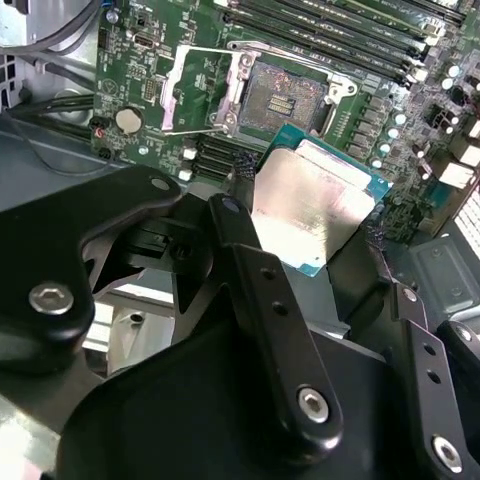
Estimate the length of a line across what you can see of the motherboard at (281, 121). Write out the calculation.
Actual size ~ 30.5 cm
Endpoints: (92, 121), (474, 121)
Size in pixels = 474 - 92 = 382 px
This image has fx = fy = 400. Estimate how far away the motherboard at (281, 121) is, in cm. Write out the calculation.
Distance from the camera = focal length * actual size / size in pixels = 400 * 30.5 / 382 = 31.9 cm
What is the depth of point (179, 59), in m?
0.247
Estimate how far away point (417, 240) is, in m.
0.362
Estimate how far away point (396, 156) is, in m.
0.335
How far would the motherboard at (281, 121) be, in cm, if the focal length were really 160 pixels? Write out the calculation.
Distance from the camera = focal length * actual size / size in pixels = 160 * 30.5 / 382 = 12.8 cm
